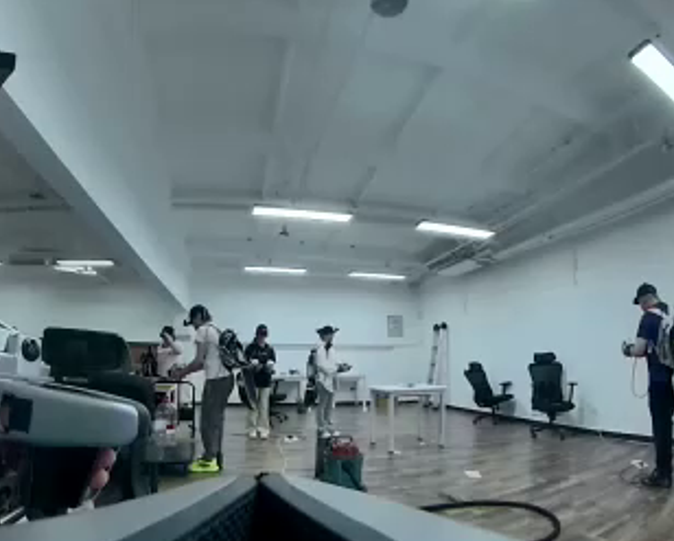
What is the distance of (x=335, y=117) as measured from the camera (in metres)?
3.654

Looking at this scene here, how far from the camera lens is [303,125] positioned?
3708mm

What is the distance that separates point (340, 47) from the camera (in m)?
2.796

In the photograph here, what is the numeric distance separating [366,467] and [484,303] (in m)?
4.260

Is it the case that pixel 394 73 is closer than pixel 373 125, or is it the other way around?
pixel 394 73

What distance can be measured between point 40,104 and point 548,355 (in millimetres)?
6083

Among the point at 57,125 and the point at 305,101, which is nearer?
the point at 57,125

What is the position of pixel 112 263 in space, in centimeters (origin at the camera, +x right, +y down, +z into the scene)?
(-397.2, -21.8, 506.9)

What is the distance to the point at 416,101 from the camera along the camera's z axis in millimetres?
3497

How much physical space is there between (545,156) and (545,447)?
12.147ft

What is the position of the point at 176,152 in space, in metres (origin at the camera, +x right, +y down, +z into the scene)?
(-1.966, -1.562, 3.808)

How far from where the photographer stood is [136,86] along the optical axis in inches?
101.45

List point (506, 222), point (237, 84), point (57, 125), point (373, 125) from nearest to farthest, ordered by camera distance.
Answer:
point (57, 125)
point (237, 84)
point (373, 125)
point (506, 222)

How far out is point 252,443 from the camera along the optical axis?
12.201 ft

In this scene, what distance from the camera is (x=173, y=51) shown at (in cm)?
250.4

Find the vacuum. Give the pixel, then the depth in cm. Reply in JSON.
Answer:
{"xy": [338, 461], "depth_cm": 235.5}

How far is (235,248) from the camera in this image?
6.043 meters

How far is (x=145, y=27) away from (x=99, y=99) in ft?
2.916
